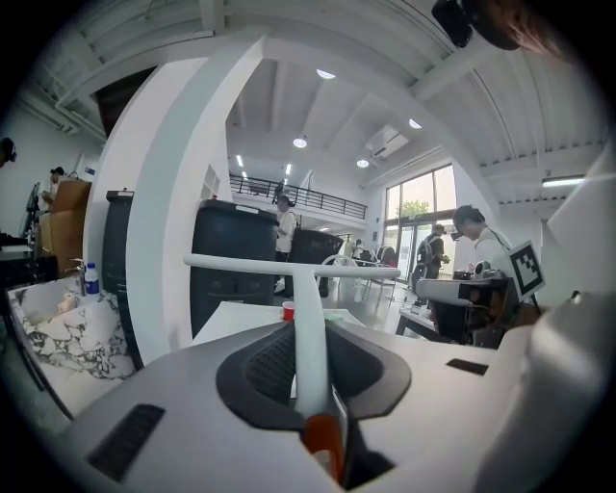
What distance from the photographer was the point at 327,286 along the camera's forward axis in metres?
1.389

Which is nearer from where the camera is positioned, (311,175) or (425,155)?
(425,155)

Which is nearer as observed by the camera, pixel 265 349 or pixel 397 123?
pixel 265 349

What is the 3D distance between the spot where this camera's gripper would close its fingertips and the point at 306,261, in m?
1.166

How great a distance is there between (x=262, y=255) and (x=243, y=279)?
0.193 metres

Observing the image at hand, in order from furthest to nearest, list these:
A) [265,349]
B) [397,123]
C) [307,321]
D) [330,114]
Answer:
[330,114] → [397,123] → [307,321] → [265,349]

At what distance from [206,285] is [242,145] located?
6.297m

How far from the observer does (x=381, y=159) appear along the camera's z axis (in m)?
4.961

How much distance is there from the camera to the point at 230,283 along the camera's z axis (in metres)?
0.797

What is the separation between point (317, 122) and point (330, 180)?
2387 mm

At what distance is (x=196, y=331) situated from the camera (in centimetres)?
69.7

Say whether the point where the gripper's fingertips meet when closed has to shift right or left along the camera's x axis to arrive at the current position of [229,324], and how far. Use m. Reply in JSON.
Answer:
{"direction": "left", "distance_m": 0.323}

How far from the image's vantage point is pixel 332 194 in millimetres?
6024

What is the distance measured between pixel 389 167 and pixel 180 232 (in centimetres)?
644.5

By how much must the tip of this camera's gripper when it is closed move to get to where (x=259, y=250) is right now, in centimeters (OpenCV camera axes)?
(-30.9, -3.0, 78.6)

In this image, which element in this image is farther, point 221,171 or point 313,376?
point 221,171

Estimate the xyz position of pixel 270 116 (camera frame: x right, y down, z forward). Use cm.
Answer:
(-128.2, -466.6, 408.7)

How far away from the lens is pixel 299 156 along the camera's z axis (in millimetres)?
5403

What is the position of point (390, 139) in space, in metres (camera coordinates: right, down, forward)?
(2.781, -3.611, 3.790)

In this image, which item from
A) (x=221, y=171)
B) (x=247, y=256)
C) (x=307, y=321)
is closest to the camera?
(x=307, y=321)

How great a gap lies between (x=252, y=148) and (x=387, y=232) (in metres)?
6.465

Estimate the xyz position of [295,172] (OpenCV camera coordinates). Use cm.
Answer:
(-51.5, -324.4, 590.8)

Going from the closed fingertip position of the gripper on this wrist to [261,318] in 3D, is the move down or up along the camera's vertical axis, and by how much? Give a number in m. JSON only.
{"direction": "down", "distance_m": 0.278}

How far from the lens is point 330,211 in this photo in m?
5.953

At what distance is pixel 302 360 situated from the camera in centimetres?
7.9

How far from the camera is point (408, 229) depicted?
461.9 centimetres

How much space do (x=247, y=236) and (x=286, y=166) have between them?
19.349 ft
